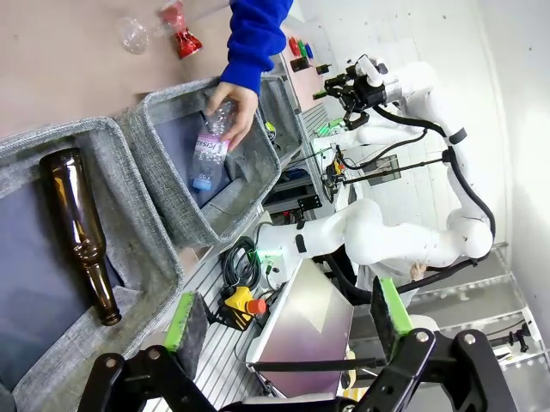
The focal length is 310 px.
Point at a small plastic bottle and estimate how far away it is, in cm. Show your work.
Pixel: (210, 150)
Endpoints: (196, 140), (227, 148)
Apparent span = √((227 − 196)² + (148 − 140)²) = 32 px
True span ≈ 5.6 cm
Distance = focal length × true span / apparent span = 310 × 5.6 / 32 = 54.2 cm
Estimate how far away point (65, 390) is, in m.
0.224
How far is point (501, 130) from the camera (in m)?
2.680
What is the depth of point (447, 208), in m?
3.356
